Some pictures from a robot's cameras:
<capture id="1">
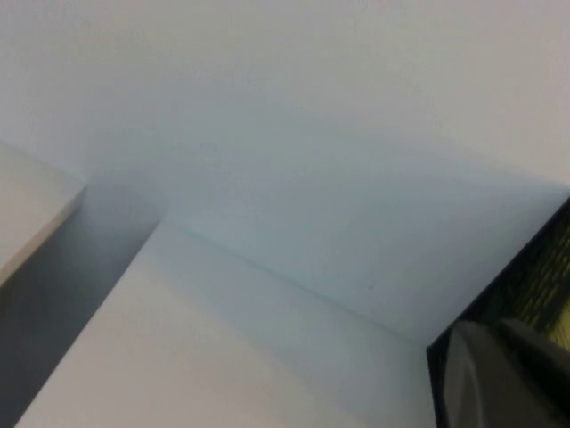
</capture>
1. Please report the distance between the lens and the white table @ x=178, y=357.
Roughly 20.4 inches.
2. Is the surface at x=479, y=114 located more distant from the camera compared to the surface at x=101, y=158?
No.
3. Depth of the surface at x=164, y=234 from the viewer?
Roughly 25.9 inches.
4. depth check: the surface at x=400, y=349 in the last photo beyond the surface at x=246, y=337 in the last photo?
Yes.
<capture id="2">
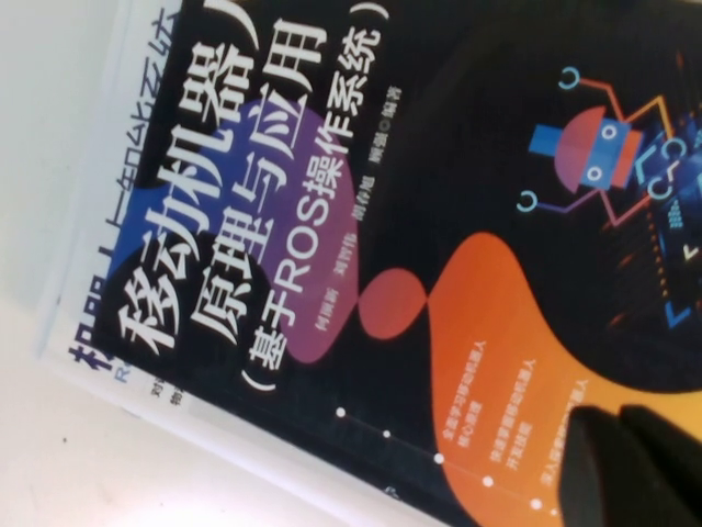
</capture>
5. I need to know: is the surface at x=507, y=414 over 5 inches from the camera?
Yes.
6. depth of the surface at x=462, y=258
Roughly 8.4 inches.
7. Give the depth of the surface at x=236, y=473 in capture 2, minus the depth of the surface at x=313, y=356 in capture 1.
-11.4 inches.
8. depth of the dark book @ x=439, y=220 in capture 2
Roughly 8.6 inches.
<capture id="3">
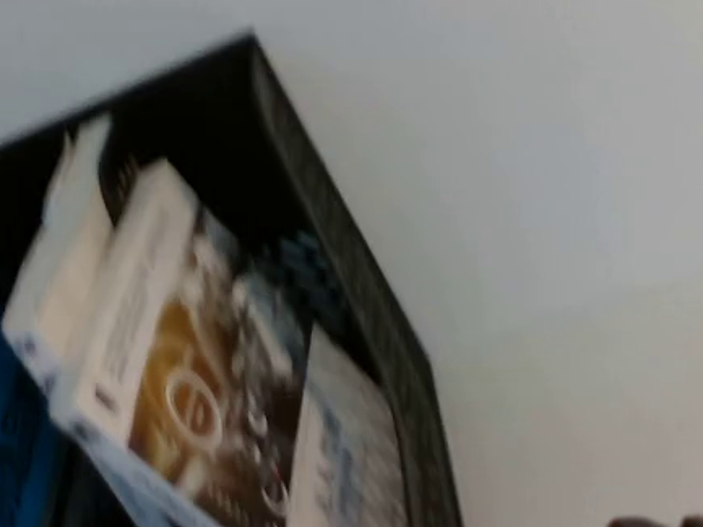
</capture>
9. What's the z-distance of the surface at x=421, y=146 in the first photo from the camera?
Roughly 21.8 inches.
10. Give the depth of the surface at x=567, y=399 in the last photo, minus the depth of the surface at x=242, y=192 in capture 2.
14.4 inches.
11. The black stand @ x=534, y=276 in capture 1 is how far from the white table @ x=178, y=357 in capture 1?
Roughly 14.2 inches.
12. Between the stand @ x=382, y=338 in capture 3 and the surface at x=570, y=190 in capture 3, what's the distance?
Roughly 5.7 inches.
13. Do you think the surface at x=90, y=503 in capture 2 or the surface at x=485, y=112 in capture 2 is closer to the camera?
The surface at x=485, y=112 in capture 2.
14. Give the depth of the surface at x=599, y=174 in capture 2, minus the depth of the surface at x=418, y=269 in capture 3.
-16.6 inches.
